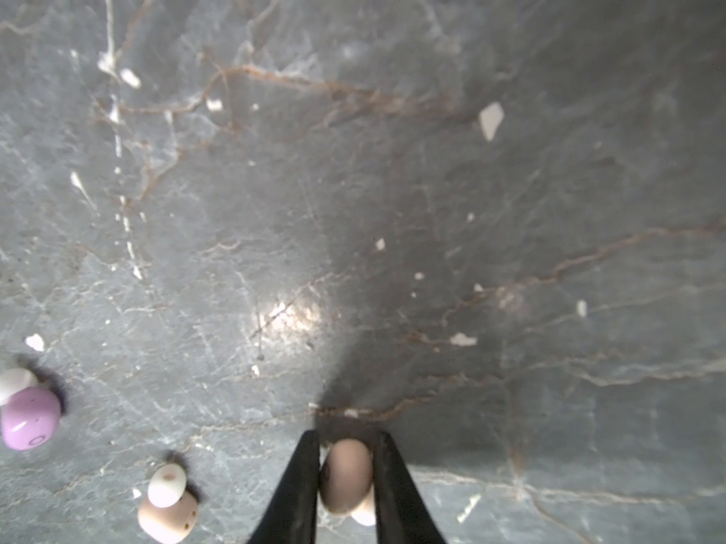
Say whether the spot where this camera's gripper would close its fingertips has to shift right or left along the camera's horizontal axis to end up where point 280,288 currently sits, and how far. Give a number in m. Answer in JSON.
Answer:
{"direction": "left", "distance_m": 0.019}

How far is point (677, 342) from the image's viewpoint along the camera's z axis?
0.072 metres

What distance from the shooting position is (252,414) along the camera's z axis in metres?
0.099

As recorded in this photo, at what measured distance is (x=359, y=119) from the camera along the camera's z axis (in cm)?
6.4

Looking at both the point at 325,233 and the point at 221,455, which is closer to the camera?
the point at 325,233

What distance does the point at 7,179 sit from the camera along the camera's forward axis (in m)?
0.081

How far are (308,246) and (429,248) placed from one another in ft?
0.096

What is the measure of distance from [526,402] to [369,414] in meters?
0.043

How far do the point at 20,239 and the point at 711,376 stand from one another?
18.7 centimetres

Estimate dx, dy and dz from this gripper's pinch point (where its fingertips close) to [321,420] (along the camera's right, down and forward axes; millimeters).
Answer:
(-10, -7, 1)

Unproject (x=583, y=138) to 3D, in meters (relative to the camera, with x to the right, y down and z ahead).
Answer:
(0.042, -0.024, 0.061)

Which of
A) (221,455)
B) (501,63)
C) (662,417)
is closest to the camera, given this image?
(501,63)

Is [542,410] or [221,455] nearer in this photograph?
[542,410]

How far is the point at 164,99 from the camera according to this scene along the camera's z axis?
2.68 inches

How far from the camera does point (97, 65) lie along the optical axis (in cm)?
6.7

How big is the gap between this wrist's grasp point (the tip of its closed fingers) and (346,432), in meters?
0.004

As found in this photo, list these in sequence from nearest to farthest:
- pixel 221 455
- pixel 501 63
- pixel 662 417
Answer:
pixel 501 63, pixel 662 417, pixel 221 455

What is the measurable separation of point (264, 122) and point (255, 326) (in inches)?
1.99

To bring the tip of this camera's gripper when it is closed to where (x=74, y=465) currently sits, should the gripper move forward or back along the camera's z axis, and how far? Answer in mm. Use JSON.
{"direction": "forward", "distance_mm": 31}

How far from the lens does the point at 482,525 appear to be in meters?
0.101

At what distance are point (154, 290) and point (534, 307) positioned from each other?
4.06 inches

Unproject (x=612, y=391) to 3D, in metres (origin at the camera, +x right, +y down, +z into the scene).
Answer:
(0.062, 0.028, 0.078)

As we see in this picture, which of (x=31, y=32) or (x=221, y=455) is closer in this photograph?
(x=31, y=32)

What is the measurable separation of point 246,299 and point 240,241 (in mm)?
16

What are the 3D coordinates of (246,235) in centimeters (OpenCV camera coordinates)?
(-3.0, -0.9, 7.7)

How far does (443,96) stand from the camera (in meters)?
0.061

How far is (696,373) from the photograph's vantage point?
0.074 meters
